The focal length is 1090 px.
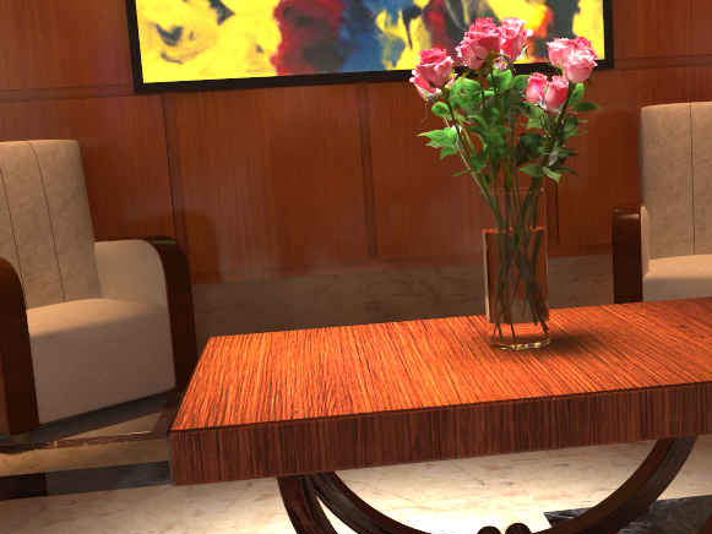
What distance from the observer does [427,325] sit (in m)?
2.27

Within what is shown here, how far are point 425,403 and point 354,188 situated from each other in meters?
3.05

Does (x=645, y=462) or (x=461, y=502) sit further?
(x=461, y=502)

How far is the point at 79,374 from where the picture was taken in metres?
3.68

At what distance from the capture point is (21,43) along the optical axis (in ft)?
14.8

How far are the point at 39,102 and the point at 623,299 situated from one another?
247 centimetres

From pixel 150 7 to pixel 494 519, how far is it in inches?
108

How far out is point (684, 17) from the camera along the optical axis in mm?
4619

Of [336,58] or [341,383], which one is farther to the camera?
[336,58]

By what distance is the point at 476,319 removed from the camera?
2.29 metres

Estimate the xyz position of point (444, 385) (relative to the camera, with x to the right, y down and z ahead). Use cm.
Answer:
(14, 19, 175)

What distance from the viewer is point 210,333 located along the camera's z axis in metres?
4.73

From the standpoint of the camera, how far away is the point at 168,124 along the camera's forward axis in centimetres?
459

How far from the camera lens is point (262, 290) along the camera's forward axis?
4.72 m

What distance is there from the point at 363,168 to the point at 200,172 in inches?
26.8

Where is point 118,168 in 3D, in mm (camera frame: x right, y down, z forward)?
(-974, -406, 4587)

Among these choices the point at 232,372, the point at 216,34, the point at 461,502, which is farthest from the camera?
the point at 216,34

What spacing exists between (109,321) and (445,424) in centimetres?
236

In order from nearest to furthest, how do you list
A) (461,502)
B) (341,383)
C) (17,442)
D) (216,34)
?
(341,383)
(461,502)
(17,442)
(216,34)

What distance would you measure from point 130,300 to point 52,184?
51cm

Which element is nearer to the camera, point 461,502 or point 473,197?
point 461,502

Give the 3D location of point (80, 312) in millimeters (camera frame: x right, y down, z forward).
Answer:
(-931, 157, 3782)

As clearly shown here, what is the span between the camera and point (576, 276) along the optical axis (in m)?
4.78
